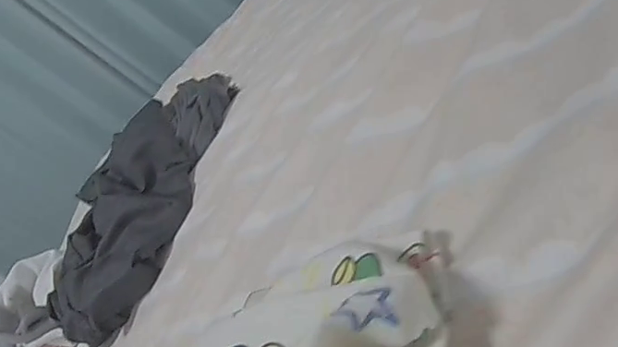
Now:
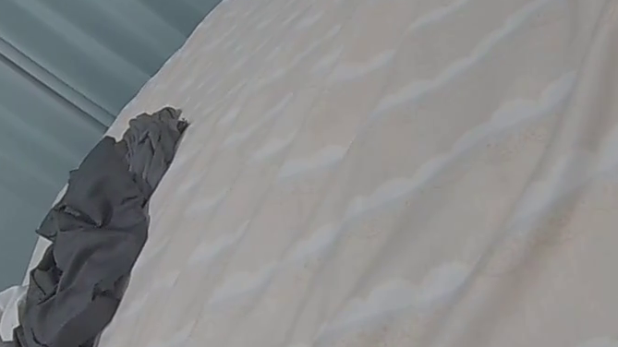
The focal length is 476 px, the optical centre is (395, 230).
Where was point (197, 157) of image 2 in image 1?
[249, 122]
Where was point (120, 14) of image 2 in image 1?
out of view
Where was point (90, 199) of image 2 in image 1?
[133, 164]
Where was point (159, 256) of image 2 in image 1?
[205, 224]
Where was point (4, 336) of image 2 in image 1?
[37, 300]
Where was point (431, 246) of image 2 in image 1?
[537, 219]
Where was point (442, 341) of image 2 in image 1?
[553, 328]
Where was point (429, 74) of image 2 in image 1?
[523, 33]
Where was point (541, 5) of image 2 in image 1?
out of view
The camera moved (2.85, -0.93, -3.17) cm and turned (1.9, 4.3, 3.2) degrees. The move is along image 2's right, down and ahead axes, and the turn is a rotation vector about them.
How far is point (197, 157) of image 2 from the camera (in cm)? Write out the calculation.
In image 1: (249, 122)
Lens distortion: too large to triangulate
Estimated depth ≈ 58.8 cm
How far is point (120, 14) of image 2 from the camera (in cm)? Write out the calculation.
In image 1: out of view, so can't triangulate
Estimated depth ≈ 131.3 cm
